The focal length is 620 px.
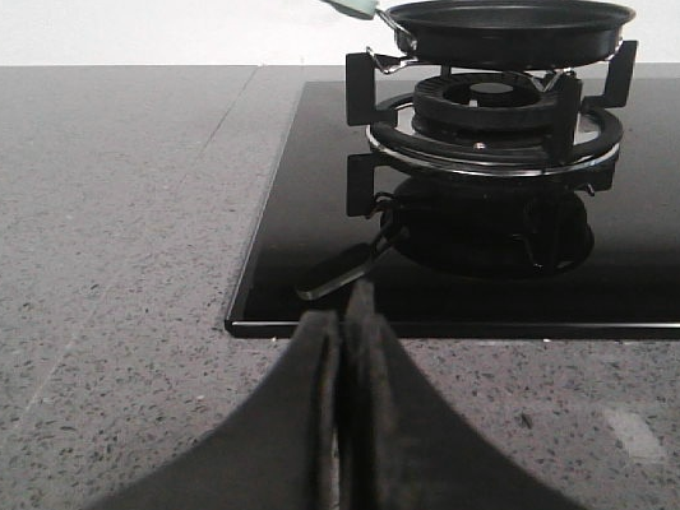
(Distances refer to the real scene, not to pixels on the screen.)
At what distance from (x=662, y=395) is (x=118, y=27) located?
662mm

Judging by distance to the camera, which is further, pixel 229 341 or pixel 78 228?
pixel 78 228

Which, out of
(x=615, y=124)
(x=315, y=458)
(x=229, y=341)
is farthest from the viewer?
(x=615, y=124)

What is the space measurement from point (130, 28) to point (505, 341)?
0.60 m

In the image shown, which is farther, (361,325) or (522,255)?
(522,255)

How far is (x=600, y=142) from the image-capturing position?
1.340 ft

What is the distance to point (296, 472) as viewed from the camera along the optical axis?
67 millimetres

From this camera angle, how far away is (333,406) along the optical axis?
0.334 ft

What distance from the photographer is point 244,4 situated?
0.67 m

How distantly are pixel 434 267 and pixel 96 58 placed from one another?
22.51 inches

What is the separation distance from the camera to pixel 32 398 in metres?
0.23

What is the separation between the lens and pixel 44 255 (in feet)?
1.04

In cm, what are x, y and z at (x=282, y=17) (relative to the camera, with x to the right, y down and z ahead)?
(-6.3, -26.2, 67.8)

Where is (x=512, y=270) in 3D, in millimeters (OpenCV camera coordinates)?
(79, 7, 287)

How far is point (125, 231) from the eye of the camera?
0.34 metres

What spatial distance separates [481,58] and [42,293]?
0.841ft

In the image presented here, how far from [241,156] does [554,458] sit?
0.31m

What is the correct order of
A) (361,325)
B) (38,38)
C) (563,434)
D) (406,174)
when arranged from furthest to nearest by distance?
(38,38) > (406,174) > (563,434) > (361,325)

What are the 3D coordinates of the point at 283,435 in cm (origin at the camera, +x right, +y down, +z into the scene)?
(-0.7, 2.1, 7.6)

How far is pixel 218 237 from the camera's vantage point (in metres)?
0.33

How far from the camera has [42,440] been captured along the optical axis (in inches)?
8.20

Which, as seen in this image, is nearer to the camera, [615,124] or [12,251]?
[12,251]

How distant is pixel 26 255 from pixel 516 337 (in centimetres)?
23.8
